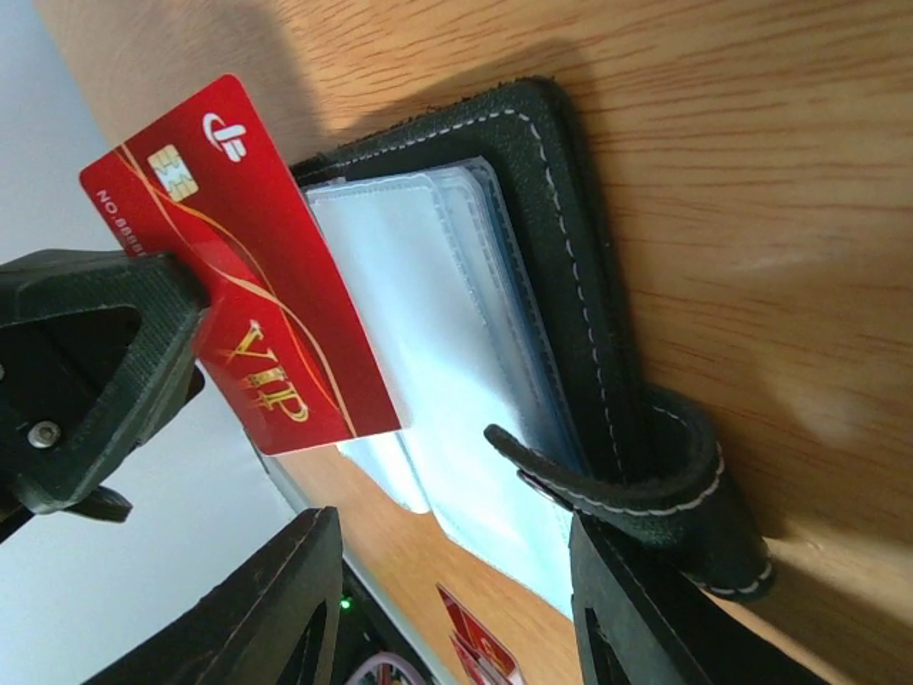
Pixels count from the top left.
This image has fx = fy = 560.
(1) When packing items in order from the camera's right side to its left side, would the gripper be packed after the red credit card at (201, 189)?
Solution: no
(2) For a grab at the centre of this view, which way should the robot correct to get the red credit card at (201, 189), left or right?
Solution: left
